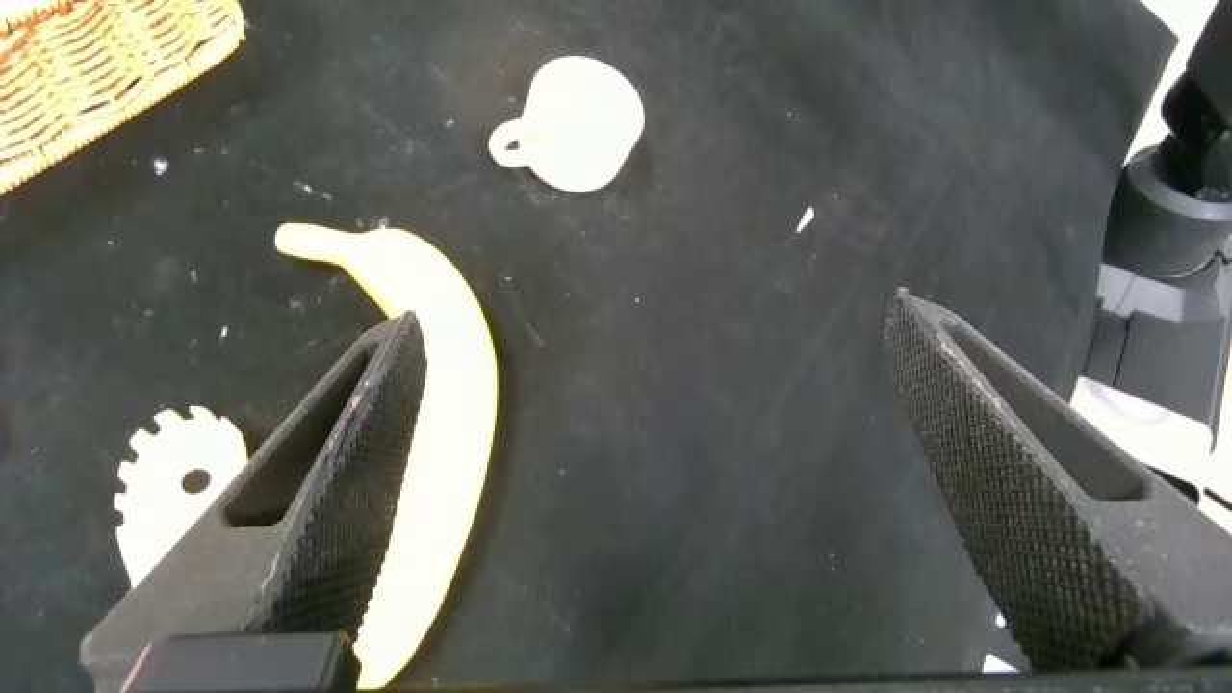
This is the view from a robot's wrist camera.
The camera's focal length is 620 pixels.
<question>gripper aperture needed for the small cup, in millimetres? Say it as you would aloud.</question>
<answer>Fifty-one millimetres.</answer>
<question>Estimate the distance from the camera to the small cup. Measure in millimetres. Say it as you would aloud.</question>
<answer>Two hundred eighty-four millimetres.</answer>
